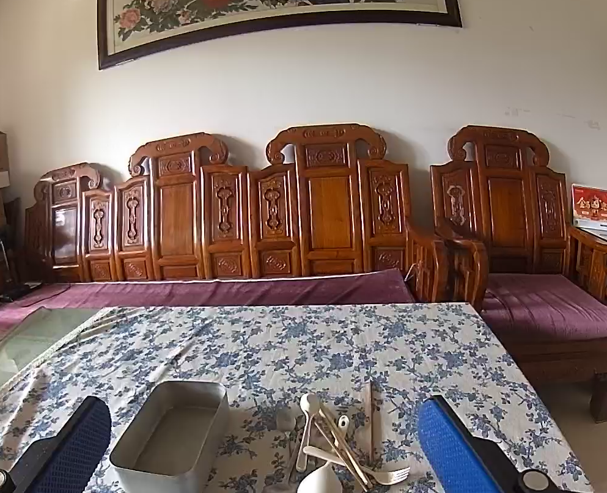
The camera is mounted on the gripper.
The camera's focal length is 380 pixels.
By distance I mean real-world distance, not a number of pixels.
Estimate the distance that separates the point at (470, 44) and the point at (38, 492). A rough figure will do.
=> Roughly 76 in.
In this picture, how far from the camera is the point at (38, 492)? A rough figure will do.
=> Close to 2 in.
What's the distance between the point at (491, 280) and the point at (173, 438)? A rough figure will do.
=> Straight line: 51 in.
From where this photo was taken, how far away is the point at (535, 203)? A rough figure will do.
=> Its depth is about 59 in.
